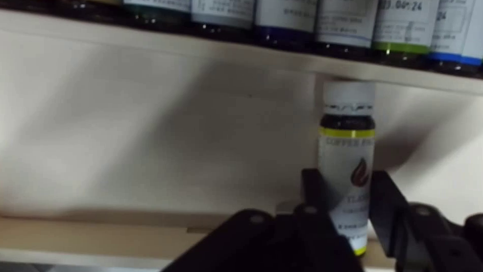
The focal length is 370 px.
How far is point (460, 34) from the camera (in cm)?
14.7
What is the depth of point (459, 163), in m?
0.185
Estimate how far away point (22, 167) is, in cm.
16.0
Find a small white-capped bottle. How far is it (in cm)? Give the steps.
Position in the image: (348, 154)
Opposite edges: (317, 166), (372, 169)
Size in pixels = √((372 − 317)² + (169 − 166)²) = 55 px
Actual size ≈ 2.3 cm
Distance from the camera = focal length × actual size ÷ size in pixels = 370 × 2.3 ÷ 55 = 15.5 cm
